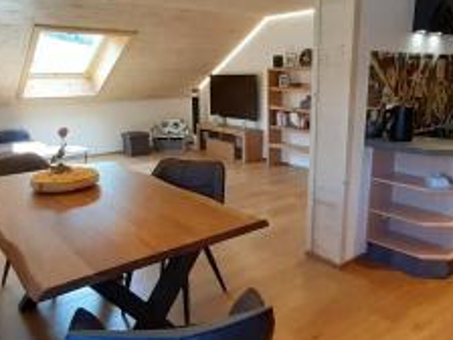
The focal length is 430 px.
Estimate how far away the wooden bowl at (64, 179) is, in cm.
223.6
